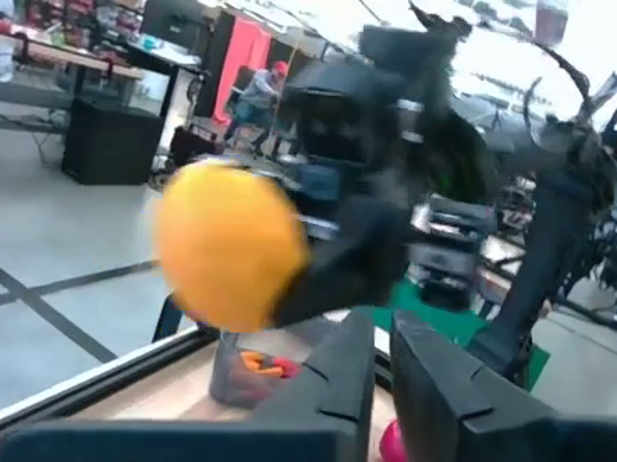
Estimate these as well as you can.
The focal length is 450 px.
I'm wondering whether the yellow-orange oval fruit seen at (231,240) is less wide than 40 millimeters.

No

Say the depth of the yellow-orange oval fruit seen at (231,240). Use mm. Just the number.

172

